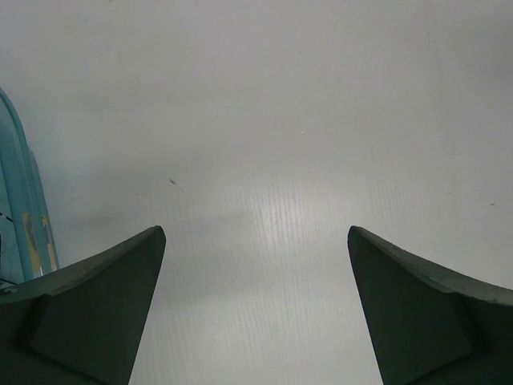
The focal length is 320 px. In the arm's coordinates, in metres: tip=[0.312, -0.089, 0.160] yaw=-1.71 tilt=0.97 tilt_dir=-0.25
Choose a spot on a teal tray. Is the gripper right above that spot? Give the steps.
Teal tray: pixel (27, 246)
Spot straight below the gripper: (230, 228)
Offset right in the picture ≈ -0.134 m
Offset up in the picture ≈ -0.011 m
Picture right, in the arm's axes = (cos(yaw), sin(yaw)) = (cos(-1.71), sin(-1.71)) = (-0.139, -0.990)
Picture up, in the arm's axes = (-sin(yaw), cos(yaw)) = (0.990, -0.139)
Move = offset right × picture right + offset up × picture up = -0.134 × (-0.139, -0.990) + (-0.011) × (0.990, -0.139) = (0.008, 0.134) m
New position = tip + move = (0.312, -0.089) + (0.008, 0.134) = (0.320, 0.045) m
Distance to move = √(0.008² + 0.134²) = 0.134 m
Lined up (within 0.02 m)? 0.134 ≥ 0.02, so no
